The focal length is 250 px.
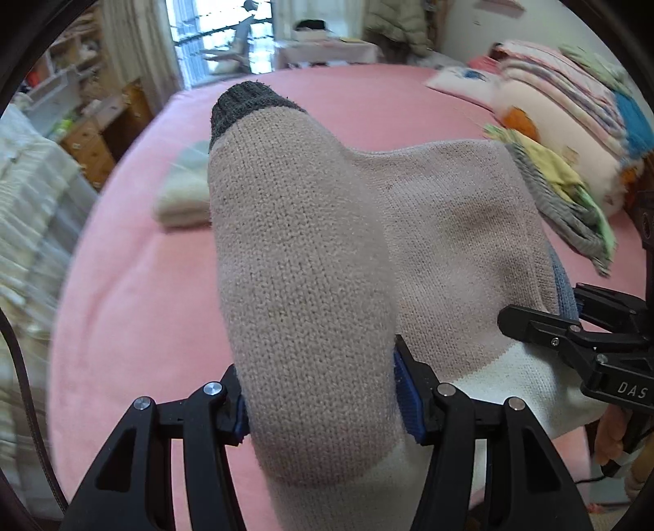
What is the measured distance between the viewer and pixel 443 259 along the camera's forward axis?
0.15 m

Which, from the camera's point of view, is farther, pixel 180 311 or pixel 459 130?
pixel 459 130

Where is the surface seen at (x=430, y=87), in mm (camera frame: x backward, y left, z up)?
(-904, -517, 944)

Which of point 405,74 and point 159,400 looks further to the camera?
point 405,74

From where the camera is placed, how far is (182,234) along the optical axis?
44.3 cm

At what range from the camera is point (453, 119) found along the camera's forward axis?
0.73 meters

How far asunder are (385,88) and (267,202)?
116.4cm

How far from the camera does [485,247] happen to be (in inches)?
5.71

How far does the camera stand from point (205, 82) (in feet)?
4.57

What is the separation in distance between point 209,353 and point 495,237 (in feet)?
1.18

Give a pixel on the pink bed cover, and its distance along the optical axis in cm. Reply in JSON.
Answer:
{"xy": [135, 286], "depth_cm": 37.2}

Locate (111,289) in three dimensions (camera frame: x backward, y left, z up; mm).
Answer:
(-362, 424, -24)

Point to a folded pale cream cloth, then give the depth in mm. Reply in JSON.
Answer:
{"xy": [184, 192], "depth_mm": 406}

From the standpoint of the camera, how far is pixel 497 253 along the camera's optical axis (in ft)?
0.46

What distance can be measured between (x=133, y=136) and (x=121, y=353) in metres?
1.97

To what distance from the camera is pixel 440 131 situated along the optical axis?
66.7 centimetres

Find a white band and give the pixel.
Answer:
[347, 500]

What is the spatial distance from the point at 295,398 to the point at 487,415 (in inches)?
2.60

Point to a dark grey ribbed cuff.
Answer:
(249, 104)

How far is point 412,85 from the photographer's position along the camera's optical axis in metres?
0.92
